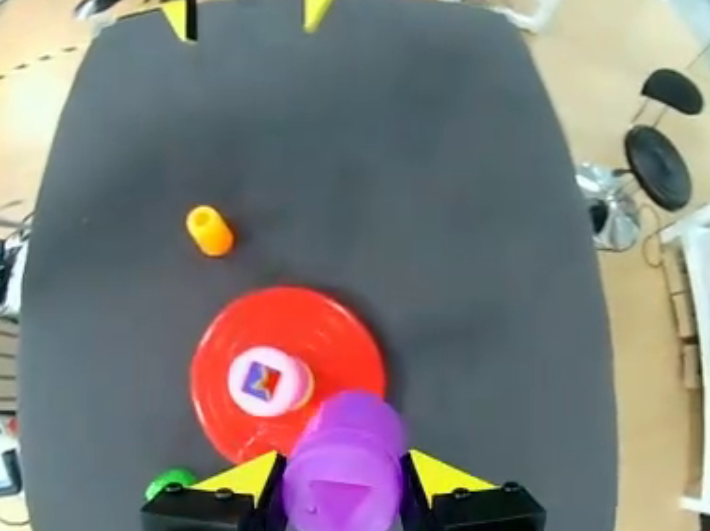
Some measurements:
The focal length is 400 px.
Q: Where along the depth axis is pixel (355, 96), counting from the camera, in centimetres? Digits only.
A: 44.5
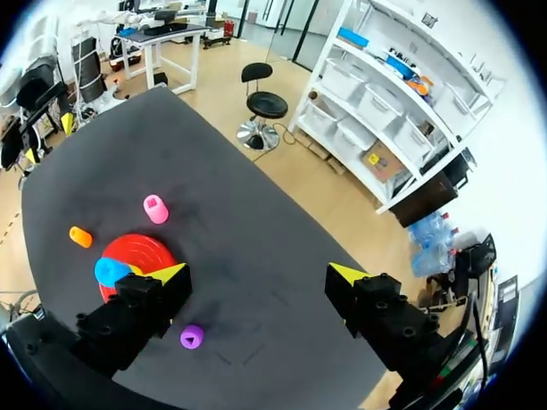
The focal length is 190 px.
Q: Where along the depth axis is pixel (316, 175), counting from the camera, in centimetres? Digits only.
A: 148.1
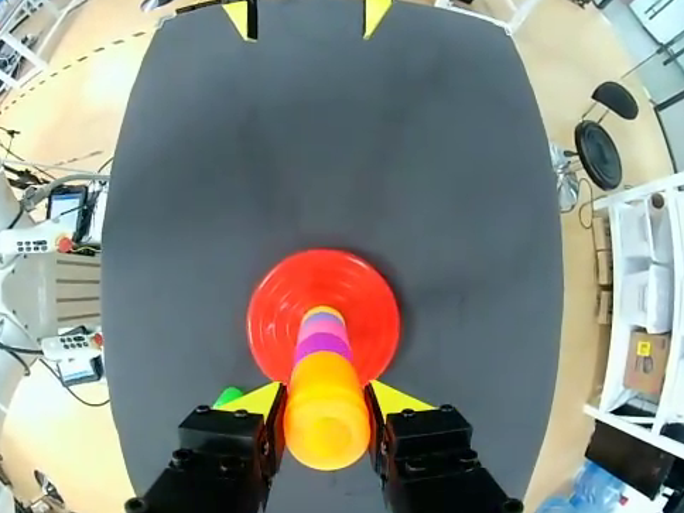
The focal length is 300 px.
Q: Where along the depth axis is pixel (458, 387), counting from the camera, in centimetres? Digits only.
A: 33.1
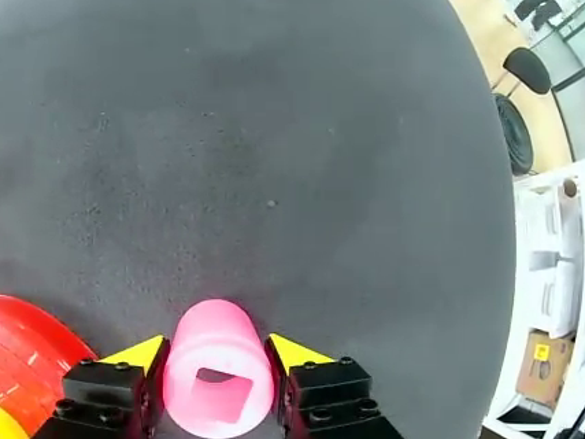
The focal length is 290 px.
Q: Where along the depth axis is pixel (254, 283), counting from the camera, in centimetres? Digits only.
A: 13.3
